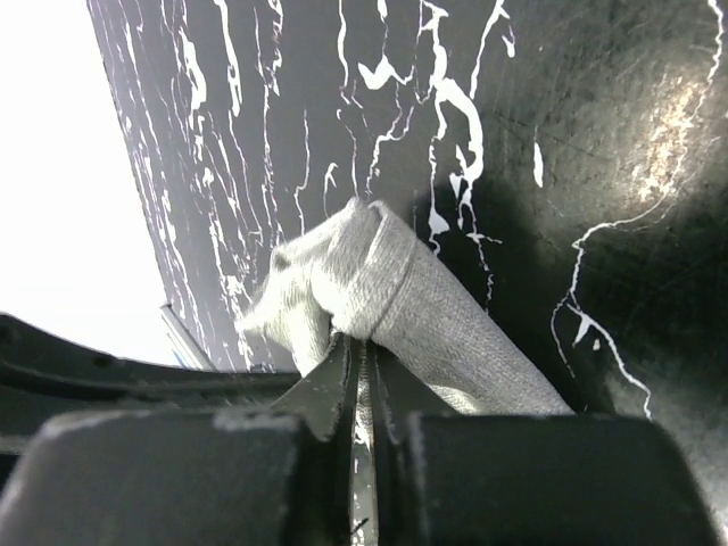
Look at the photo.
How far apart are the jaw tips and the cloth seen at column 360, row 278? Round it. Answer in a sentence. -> It measures 0.04 meters.
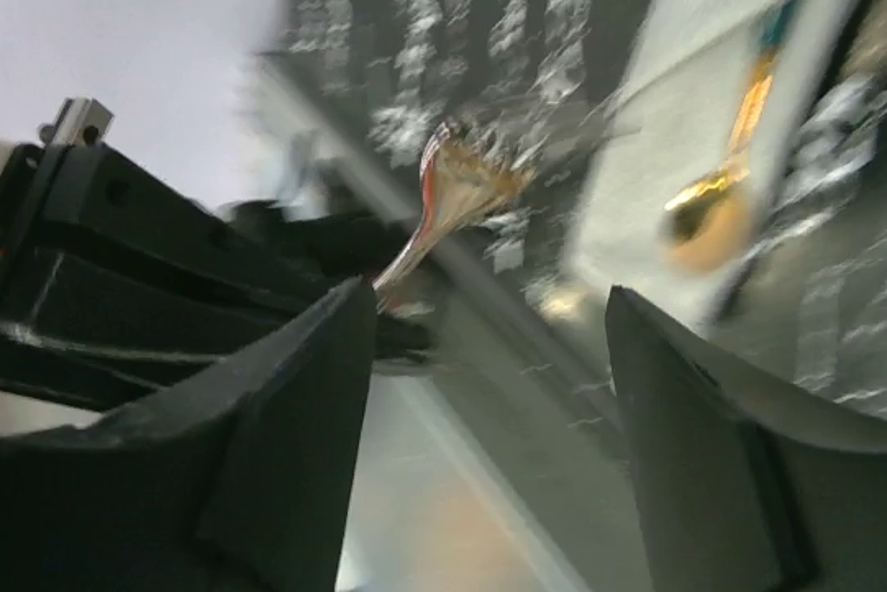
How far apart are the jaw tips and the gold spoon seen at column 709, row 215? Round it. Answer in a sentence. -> It measures 0.17 meters.
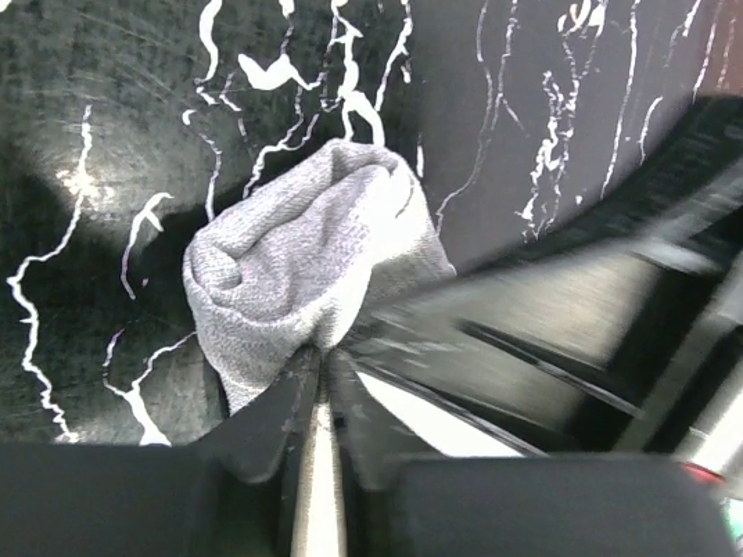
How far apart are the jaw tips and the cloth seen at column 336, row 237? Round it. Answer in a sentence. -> It measures 0.04 meters.
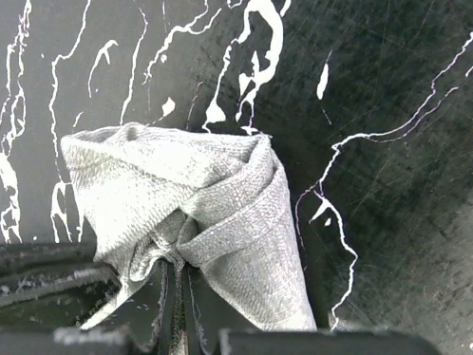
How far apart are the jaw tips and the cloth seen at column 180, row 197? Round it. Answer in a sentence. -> It measures 0.05 meters.
